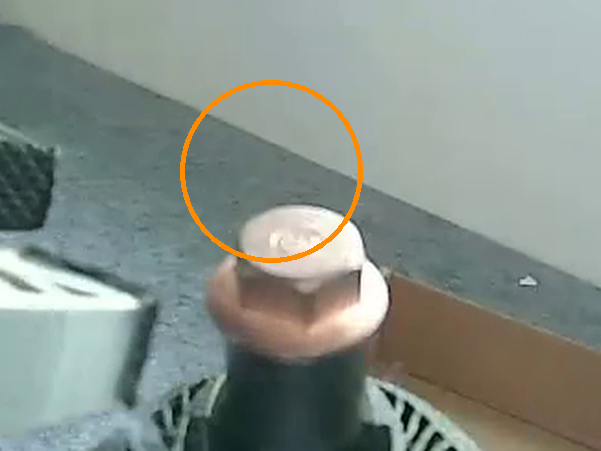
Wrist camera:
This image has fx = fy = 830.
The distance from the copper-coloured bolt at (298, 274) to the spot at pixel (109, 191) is four hundred thirty-nine millimetres.
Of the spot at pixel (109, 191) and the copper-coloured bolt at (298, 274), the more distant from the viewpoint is the spot at pixel (109, 191).
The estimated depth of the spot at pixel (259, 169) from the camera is five hundred seventy millimetres.
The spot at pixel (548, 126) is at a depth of four hundred seventy-one millimetres.
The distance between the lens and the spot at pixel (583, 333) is four hundred thirty-eight millimetres.
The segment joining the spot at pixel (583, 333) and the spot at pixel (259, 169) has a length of two hundred forty-two millimetres.
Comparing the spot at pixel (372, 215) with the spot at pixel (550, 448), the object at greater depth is the spot at pixel (372, 215).
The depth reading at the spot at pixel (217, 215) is five hundred seven millimetres.
